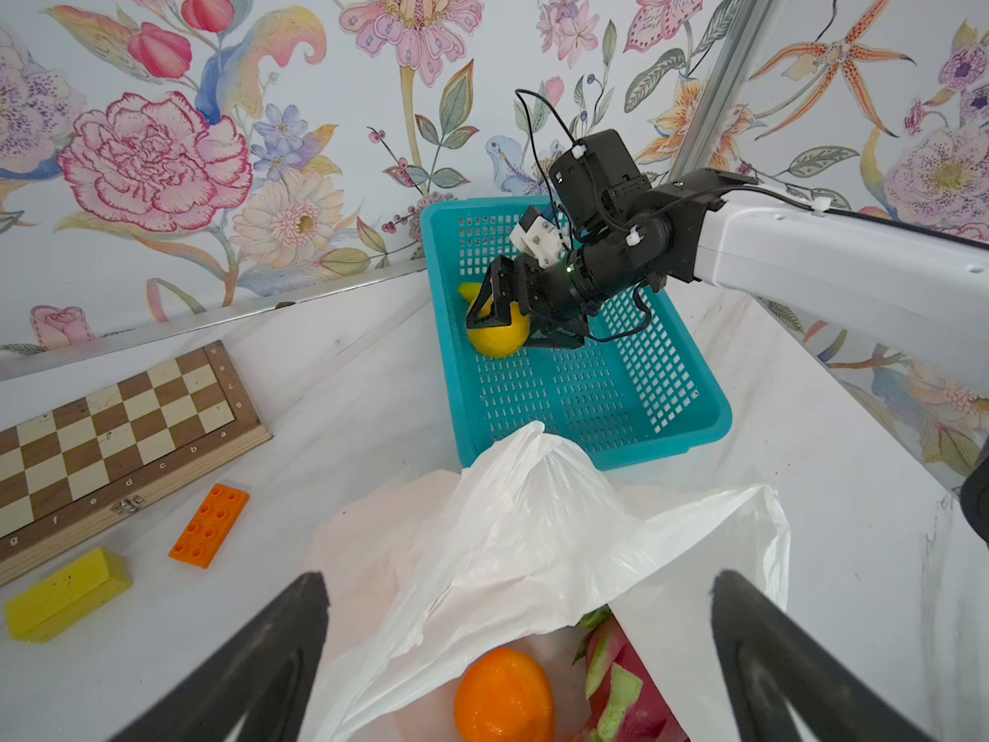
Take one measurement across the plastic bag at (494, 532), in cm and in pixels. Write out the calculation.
Real size ≈ 10.5 cm
Opposite edges: (464, 472), (546, 633)
Apparent size = √((546 − 464)² + (633 − 472)²) = 181 px
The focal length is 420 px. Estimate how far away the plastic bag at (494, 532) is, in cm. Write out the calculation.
Depth = focal length × real size ÷ apparent size = 420 × 10.5 ÷ 181 = 24.4 cm
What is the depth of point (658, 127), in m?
0.70
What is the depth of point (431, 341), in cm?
53.3
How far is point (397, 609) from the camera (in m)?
0.21
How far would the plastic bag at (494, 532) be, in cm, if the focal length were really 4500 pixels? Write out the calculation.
Depth = focal length × real size ÷ apparent size = 4500 × 10.5 ÷ 181 = 261.0 cm
